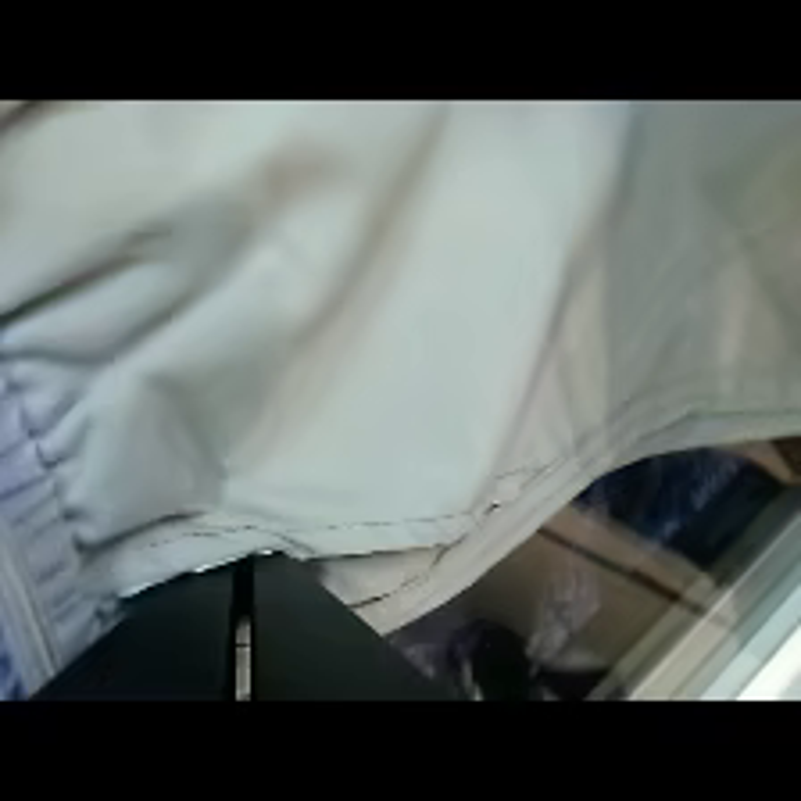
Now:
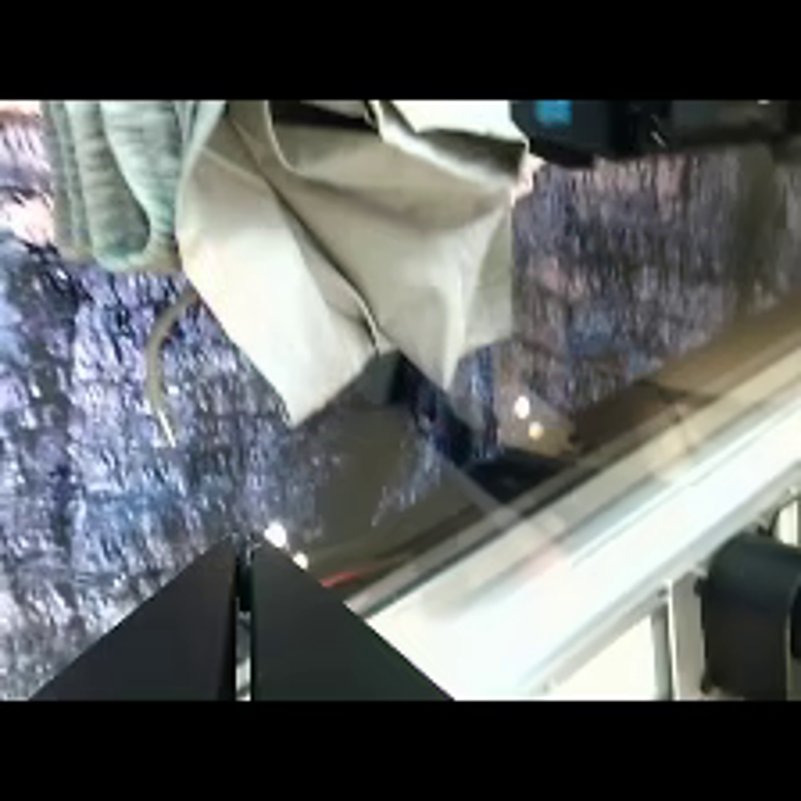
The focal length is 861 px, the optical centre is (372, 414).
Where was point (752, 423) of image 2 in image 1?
out of view
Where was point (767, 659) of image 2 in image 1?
out of view
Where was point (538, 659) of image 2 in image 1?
out of view
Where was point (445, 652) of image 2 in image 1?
out of view
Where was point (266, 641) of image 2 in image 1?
on the gripper
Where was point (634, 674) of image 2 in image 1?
out of view
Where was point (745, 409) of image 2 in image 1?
out of view
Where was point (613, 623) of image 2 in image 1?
out of view
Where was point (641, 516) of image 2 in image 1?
out of view
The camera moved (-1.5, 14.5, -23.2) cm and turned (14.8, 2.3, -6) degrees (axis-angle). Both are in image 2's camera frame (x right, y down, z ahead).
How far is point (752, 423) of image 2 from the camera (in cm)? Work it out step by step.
In image 1: out of view, so can't triangulate
Depth by eye ≈ 64.2 cm
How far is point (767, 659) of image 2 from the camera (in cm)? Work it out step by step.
In image 1: out of view, so can't triangulate
Depth by eye ≈ 61.3 cm
